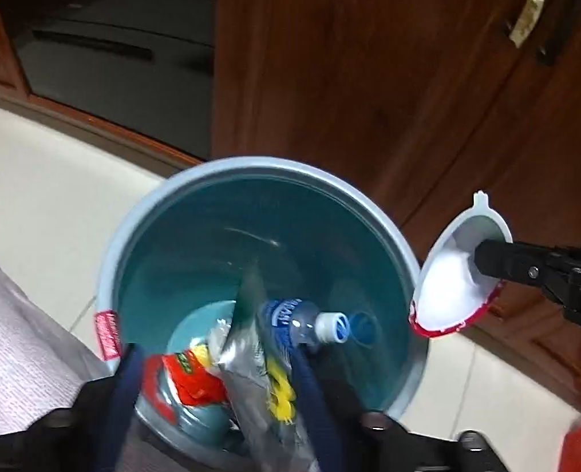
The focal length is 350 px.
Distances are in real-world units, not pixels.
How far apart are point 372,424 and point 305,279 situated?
0.314m

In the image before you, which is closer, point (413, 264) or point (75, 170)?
point (413, 264)

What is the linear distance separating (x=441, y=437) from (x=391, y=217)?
485mm

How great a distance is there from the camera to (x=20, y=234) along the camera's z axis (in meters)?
0.645

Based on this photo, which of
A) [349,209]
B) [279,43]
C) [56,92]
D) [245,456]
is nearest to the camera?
[245,456]

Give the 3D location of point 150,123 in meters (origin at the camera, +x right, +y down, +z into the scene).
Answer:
(-0.281, -0.240, 0.665)

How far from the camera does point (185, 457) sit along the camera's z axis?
160 mm

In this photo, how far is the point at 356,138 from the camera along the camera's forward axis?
501 mm

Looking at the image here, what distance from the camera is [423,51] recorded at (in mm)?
356

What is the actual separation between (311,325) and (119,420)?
28.6 centimetres

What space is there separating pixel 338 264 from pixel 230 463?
0.222 m

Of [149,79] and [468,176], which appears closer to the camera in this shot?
[468,176]

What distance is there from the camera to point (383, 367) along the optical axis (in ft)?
0.940

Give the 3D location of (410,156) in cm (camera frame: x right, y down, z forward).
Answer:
(17.7, -11.5, 48.2)

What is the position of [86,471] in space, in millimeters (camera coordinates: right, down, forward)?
(-41, 51, 53)

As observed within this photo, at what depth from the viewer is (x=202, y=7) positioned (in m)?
0.408

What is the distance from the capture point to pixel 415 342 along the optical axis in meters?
0.239

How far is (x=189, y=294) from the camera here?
0.420 metres

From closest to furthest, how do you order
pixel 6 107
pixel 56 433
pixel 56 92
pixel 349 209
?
pixel 56 433, pixel 349 209, pixel 56 92, pixel 6 107

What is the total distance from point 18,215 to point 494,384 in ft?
4.089

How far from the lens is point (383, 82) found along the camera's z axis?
1.351 feet

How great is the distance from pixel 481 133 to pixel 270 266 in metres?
0.326

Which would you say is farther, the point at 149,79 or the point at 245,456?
the point at 149,79
